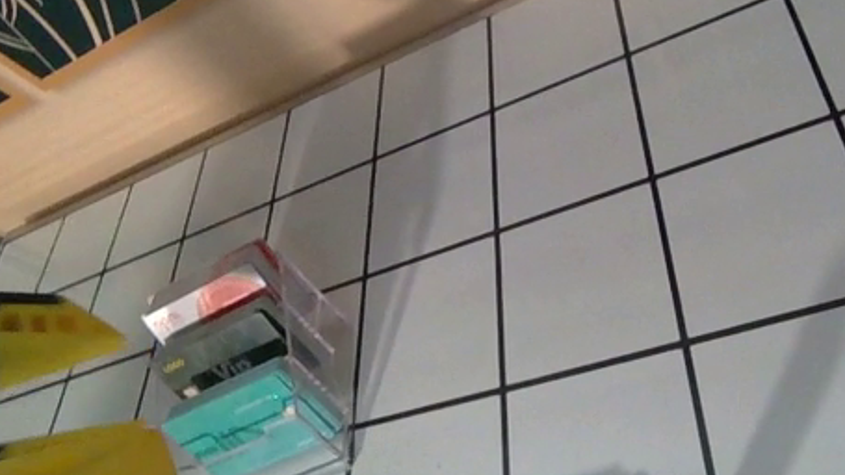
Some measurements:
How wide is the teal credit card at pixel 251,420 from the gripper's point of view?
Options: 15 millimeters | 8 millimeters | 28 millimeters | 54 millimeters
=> 54 millimeters
